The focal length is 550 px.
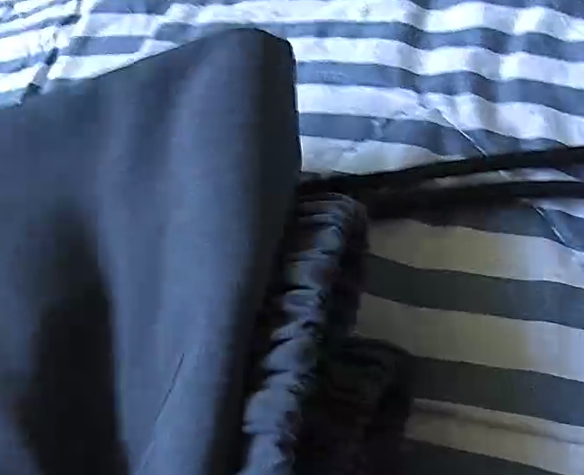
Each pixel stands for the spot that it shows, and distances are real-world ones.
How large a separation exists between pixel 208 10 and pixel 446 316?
15.5 cm

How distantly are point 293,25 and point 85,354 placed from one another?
136 millimetres

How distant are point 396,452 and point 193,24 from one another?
0.174 meters

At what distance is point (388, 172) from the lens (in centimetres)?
15.0

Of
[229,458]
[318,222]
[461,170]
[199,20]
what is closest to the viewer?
[229,458]

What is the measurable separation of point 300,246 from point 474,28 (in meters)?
0.114

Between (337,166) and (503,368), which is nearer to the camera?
(503,368)

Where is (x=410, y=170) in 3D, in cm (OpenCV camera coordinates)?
(3.2, -1.9, 14.8)

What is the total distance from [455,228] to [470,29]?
78 mm

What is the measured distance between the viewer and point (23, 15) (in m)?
0.265

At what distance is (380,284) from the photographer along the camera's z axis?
0.451 ft

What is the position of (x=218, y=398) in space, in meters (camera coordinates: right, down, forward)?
(-0.012, 0.026, 0.086)

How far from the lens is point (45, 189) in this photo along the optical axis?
0.139 m

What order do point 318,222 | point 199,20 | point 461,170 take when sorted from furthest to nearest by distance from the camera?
1. point 199,20
2. point 461,170
3. point 318,222

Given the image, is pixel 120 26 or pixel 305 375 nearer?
pixel 305 375

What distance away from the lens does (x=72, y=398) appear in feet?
0.409

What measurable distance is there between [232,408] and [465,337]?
0.064m

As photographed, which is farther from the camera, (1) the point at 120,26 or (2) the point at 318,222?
(1) the point at 120,26

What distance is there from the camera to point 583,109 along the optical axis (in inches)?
5.78

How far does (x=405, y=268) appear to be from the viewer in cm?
13.8

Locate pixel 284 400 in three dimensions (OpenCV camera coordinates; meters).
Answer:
(-0.001, 0.026, 0.088)

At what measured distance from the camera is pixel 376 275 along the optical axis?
139mm

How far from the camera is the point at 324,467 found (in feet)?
0.325
